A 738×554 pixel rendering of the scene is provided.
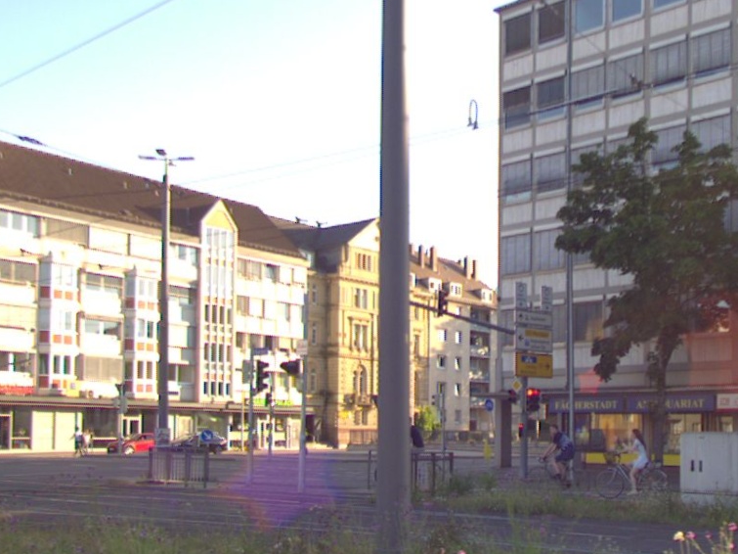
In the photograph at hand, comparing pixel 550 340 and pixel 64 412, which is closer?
pixel 550 340

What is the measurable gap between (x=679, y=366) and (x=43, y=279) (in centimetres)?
4767

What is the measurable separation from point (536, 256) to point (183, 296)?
146 ft

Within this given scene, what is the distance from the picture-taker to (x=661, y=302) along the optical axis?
102 feet

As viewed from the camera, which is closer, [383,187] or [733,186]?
[383,187]

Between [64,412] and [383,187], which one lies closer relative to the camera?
[383,187]

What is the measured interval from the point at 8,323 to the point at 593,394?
44.5 meters

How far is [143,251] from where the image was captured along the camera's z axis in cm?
7450

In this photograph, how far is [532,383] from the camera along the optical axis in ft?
115

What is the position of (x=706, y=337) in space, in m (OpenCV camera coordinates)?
(12.28, 2.12, 34.75)

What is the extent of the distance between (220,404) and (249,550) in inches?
2697

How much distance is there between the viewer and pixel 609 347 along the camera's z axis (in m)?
33.8

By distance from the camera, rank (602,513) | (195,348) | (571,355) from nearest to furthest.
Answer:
(602,513), (571,355), (195,348)

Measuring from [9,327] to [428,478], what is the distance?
51.9m

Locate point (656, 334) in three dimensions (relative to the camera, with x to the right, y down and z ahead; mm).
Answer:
(9366, 1800, 31163)

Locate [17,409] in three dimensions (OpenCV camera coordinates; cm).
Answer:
(-2304, 854, 6519)

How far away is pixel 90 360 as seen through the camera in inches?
2775

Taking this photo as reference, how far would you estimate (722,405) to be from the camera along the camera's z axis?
32.2m

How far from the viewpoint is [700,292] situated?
1222 inches

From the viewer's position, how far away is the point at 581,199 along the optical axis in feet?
106

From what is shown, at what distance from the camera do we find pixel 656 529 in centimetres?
1447

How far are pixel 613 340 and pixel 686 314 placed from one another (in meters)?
6.46

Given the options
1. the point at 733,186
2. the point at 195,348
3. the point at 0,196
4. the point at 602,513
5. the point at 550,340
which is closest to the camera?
the point at 602,513
